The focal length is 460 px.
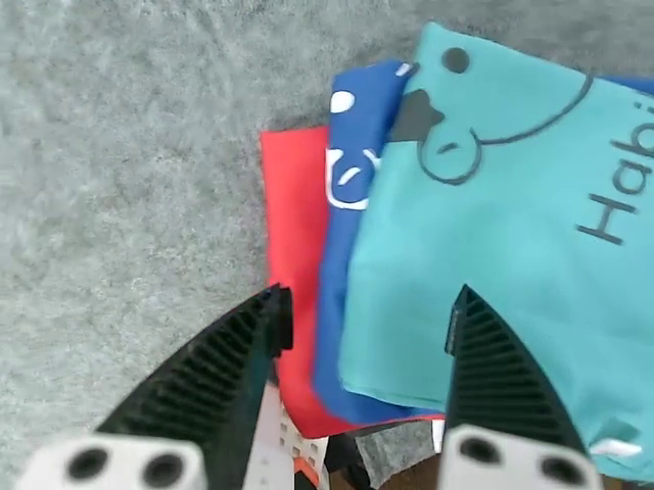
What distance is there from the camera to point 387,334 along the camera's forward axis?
0.571 ft

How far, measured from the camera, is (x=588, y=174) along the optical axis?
182 millimetres

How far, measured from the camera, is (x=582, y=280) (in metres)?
0.184

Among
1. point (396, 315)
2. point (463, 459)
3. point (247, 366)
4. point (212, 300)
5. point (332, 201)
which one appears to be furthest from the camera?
point (212, 300)

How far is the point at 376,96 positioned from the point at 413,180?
0.040m

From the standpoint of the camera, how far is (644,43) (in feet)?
0.719

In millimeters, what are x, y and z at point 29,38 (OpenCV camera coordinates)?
(-132, -90, 210)

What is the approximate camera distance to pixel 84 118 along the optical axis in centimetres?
22.0

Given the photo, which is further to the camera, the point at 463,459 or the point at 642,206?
the point at 642,206

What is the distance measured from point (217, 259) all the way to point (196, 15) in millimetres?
116

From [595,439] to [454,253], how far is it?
0.087 meters

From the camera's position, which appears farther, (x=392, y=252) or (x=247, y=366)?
(x=392, y=252)

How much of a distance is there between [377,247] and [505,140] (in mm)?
66

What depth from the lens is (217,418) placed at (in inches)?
3.44

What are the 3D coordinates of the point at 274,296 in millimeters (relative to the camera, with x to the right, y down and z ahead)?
(-13, 17, 129)

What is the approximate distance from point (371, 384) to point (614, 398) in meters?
0.093

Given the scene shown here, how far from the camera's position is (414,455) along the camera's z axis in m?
0.275

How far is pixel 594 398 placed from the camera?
17.7 centimetres

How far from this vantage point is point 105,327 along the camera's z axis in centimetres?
25.0

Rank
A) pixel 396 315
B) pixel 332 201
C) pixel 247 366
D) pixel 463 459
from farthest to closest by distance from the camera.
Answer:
pixel 332 201, pixel 396 315, pixel 247 366, pixel 463 459

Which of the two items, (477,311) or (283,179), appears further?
(283,179)

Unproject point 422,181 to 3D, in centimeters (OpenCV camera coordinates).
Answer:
(4.0, -2.2, 18.2)

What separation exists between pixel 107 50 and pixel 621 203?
22.8 cm
